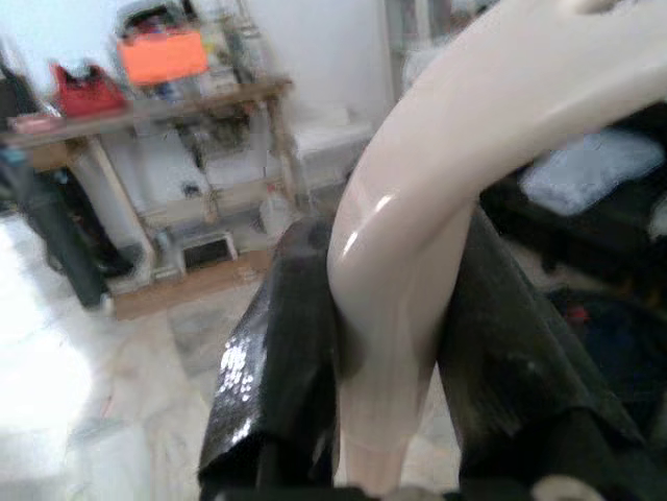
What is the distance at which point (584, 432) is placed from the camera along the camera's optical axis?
0.080 meters

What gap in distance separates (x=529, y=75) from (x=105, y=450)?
4.298 feet

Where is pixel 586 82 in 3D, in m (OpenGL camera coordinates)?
(0.043, 0.027, -0.072)

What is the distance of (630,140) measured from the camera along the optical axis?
89.8 centimetres

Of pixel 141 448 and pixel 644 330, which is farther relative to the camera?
pixel 141 448

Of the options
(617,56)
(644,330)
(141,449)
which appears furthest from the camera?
(141,449)

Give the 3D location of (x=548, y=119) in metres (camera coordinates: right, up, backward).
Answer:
(0.039, 0.023, -0.077)

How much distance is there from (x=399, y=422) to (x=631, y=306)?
97.4 cm

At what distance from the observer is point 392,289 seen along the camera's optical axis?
0.064m

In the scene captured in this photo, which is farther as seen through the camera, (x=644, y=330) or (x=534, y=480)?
(x=644, y=330)

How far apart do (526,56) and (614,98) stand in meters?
0.017

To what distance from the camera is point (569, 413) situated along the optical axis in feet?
0.272

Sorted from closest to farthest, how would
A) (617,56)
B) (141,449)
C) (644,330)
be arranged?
(617,56) < (644,330) < (141,449)

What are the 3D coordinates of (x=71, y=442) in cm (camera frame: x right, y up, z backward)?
(-70.7, -53.1, -112.9)

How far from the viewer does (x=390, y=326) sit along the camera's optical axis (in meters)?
0.068

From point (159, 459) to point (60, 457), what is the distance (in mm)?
289

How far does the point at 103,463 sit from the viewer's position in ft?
3.433

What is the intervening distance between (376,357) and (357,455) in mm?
43

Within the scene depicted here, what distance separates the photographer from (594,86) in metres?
0.071

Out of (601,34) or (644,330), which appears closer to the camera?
(601,34)

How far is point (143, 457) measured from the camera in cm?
104.1

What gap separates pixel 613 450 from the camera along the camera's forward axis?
80mm

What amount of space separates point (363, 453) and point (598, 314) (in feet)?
3.050
